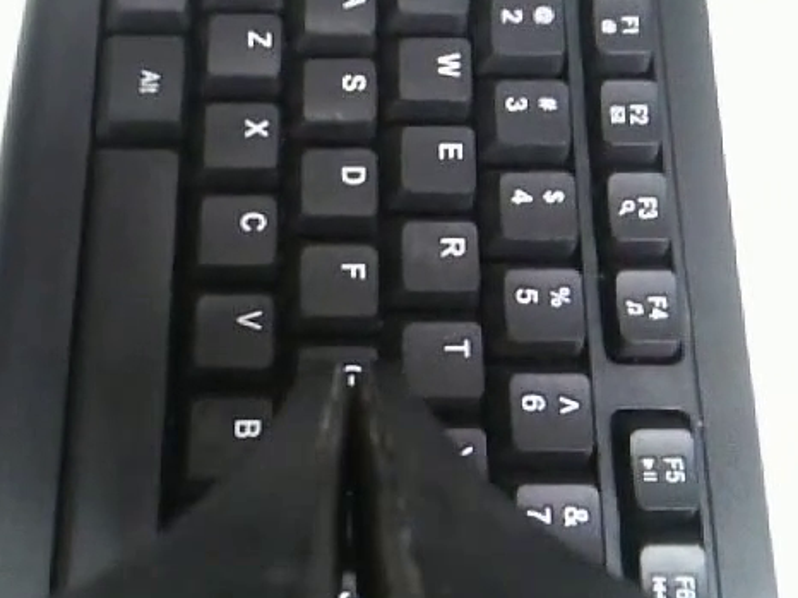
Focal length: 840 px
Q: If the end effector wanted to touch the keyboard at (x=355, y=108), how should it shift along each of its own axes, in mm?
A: right by 2, up by 38 and forward by 62
